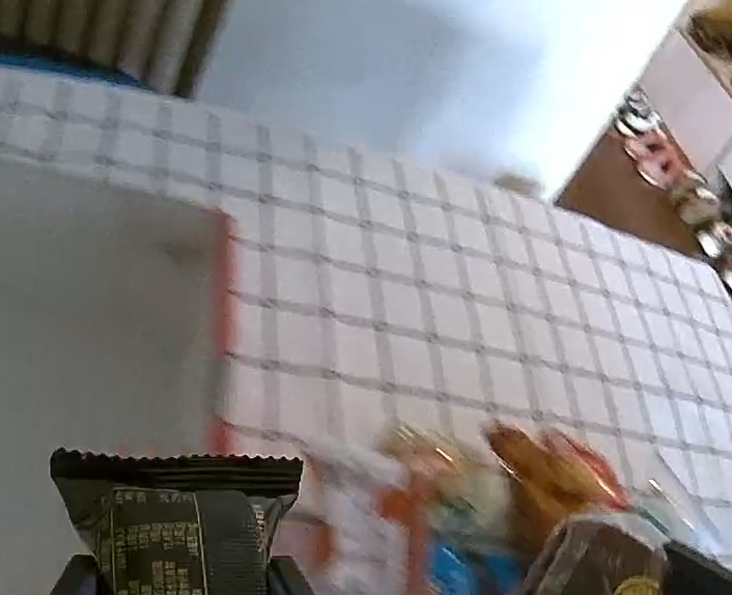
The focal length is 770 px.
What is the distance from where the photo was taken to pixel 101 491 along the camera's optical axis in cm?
12.5

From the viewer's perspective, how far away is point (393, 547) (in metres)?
0.35

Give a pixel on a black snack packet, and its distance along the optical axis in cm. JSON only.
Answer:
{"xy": [180, 581], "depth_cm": 11.7}

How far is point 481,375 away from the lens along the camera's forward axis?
0.50 m

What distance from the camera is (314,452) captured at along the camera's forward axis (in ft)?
1.28

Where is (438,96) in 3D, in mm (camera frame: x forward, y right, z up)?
(1310, 133, 343)

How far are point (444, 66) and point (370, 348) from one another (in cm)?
90.3

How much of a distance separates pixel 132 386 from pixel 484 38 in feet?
3.36

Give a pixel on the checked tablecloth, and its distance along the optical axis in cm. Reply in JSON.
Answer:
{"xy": [502, 301], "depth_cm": 55.9}

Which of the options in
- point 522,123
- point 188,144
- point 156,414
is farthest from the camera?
point 522,123

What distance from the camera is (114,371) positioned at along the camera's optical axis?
38.0 cm

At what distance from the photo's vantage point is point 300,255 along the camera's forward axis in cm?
49.9

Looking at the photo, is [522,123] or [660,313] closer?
[660,313]

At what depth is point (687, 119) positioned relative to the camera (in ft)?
8.84

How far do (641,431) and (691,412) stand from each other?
0.07 meters

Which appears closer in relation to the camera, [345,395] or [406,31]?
[345,395]

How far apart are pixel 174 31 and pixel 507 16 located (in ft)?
1.75

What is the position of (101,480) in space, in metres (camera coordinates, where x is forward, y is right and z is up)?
(0.128, -0.046, -0.032)

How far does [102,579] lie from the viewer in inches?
4.49
